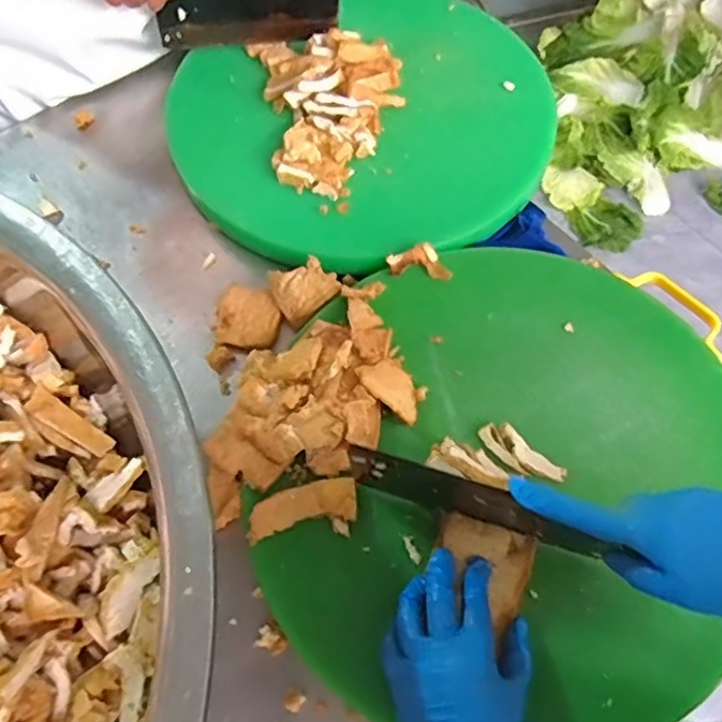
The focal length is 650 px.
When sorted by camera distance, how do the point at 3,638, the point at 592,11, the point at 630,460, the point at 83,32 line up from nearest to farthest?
the point at 3,638, the point at 630,460, the point at 83,32, the point at 592,11

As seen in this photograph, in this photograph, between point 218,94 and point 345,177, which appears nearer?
point 345,177

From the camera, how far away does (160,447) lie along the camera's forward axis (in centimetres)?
37.2

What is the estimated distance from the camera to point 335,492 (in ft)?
1.627

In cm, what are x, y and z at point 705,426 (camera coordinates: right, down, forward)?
(28.2, 5.4, 51.5)

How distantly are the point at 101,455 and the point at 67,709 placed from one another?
0.164 meters

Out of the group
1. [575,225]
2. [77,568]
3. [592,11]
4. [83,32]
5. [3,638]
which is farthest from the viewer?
[592,11]

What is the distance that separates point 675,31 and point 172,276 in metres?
1.746

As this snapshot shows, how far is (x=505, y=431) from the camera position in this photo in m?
0.519

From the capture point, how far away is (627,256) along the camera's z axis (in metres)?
1.646

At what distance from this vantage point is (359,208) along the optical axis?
2.063 feet

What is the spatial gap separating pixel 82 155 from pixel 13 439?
1.233 feet

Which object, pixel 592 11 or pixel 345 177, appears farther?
pixel 592 11

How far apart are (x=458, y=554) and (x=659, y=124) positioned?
1.705 meters

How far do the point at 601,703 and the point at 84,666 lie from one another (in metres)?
0.341

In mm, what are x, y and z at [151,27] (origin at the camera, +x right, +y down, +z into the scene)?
(-222, -356, 705)

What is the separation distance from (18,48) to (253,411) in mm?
486

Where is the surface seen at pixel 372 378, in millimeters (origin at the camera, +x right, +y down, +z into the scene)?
(10, 14, 525)

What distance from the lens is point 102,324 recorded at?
1.347 ft

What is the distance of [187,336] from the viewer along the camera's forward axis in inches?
24.07

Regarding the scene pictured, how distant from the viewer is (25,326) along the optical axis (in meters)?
0.505

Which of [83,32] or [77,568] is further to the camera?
[83,32]

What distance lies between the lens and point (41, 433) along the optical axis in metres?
0.485
